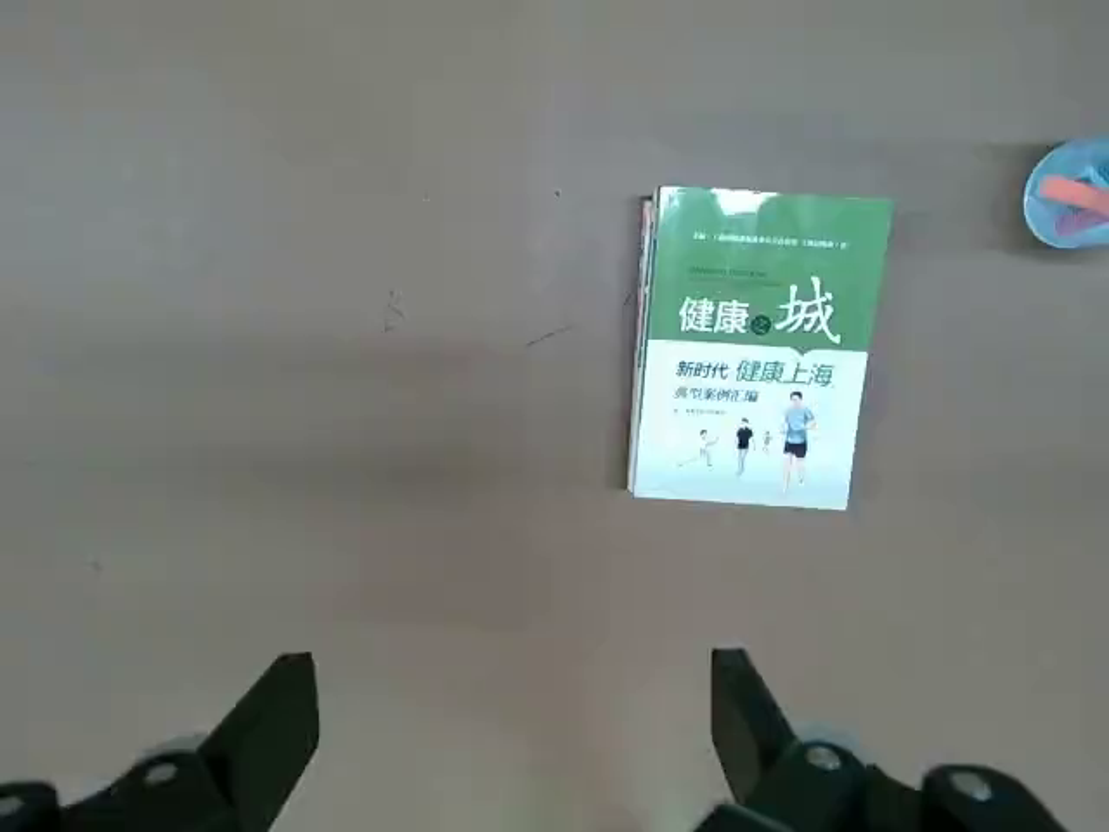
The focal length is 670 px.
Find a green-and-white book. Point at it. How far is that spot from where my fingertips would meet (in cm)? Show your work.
Where the fingertips would meet: pixel (520, 654), depth ≈ 15.6 cm
Green-and-white book: pixel (759, 349), depth ≈ 51.5 cm
Forward = object depth - fingertip depth = 51.5 - 15.6 = 35.9 cm
Right of the fingertips ≈ 16.5 cm
Down from the fingertips ≈ -10.8 cm
Distance = √(forward² + right² + down²) = √(35.9² + 16.5² + (-10.8)²) = 41.0 cm
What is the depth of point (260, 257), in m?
0.538
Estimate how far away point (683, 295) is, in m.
0.506
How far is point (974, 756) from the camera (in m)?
0.633
